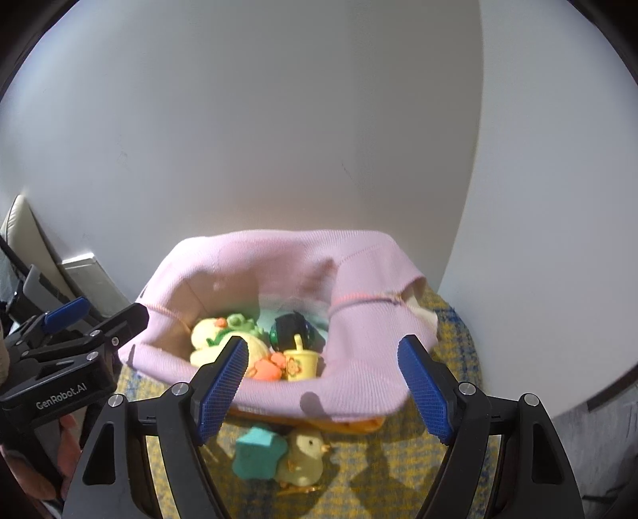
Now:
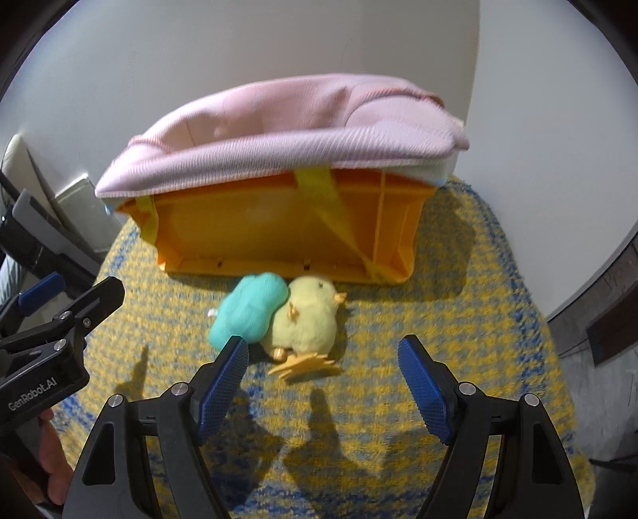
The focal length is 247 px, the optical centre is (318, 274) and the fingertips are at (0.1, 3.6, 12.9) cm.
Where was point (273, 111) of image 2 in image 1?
[265, 269]
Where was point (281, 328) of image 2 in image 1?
[283, 472]
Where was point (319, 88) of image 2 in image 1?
[308, 251]
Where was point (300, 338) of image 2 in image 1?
[297, 479]
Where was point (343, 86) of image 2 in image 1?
[330, 257]
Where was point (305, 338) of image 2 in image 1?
[300, 479]
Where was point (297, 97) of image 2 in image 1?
[288, 257]
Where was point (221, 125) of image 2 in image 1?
[219, 281]
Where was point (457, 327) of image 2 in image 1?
[415, 458]
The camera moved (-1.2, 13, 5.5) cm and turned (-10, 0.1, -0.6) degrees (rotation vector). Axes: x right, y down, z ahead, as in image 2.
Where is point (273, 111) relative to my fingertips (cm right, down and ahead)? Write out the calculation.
Match in image 1: (265, 269)
Lens distortion: too large to triangulate
Estimated depth: about 23.5 cm
Right of the camera: about -5.2 cm
Down from the camera: about -18.7 cm
Offset = (right, down, depth) - fingertips = (-5.2, -18.7, 23.5) - (0.1, 3.6, 12.9) = (-5.3, -22.3, 10.6) cm
Between the fingers? no
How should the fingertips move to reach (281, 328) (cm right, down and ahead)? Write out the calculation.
Match in image 1: (283, 472)
Lens distortion: too large to triangulate
Estimated depth: about 16.9 cm
Right of the camera = (x - centre x) * depth / focal length = (281 - 318) * 16.9 / 247 = -2.5 cm
Down from the camera = (y - centre y) * depth / focal length = (328 - 274) * 16.9 / 247 = 3.7 cm
Offset = (right, down, depth) - fingertips = (-2.5, 3.7, 16.9) - (0.1, 3.6, 12.9) = (-2.6, 0.1, 4.0) cm
Between the fingers? no
